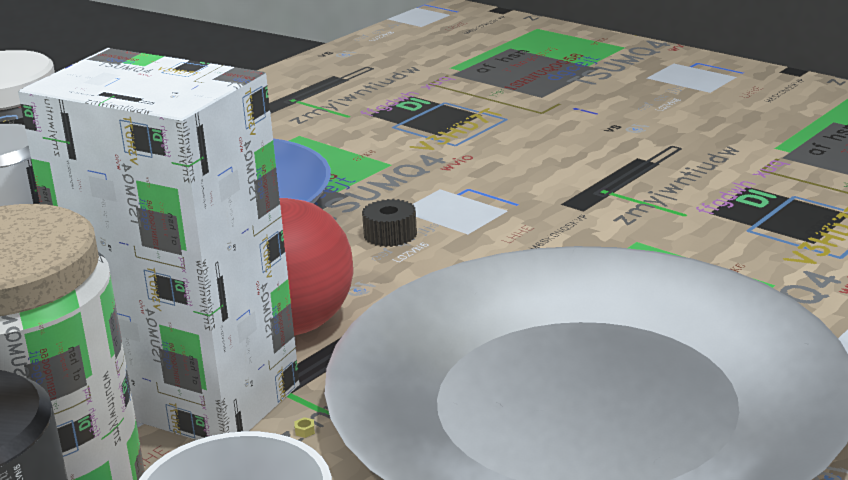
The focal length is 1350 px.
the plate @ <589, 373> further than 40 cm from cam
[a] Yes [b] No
a
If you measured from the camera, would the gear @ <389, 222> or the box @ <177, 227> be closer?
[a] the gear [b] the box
b
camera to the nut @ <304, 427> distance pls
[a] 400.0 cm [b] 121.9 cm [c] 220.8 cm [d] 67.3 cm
d
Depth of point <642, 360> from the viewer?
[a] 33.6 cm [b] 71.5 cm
b
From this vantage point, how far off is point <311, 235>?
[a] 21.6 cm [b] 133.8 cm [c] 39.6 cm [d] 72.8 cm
d
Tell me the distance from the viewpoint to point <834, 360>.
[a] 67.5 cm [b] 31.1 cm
a
